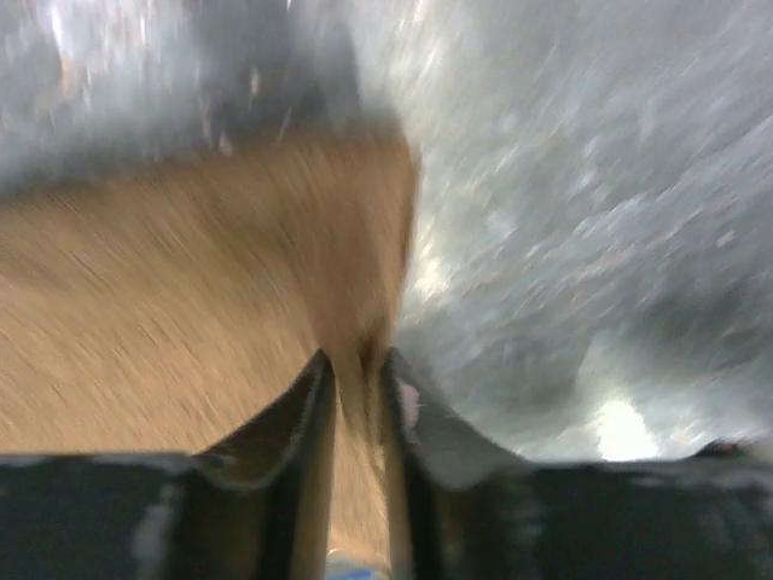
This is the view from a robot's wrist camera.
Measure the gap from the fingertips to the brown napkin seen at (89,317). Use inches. Roughly 2.9 inches.
